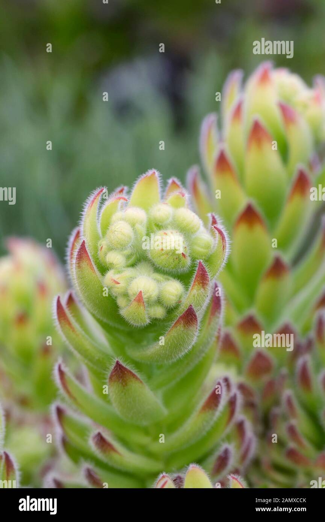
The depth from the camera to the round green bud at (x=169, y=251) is twenty-one centimetres.
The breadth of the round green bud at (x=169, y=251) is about one centimetre.
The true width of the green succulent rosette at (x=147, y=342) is four centimetres.
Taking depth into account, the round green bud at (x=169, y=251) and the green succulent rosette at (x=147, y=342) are three centimetres apart.
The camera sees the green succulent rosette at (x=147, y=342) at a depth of twenty-three centimetres.
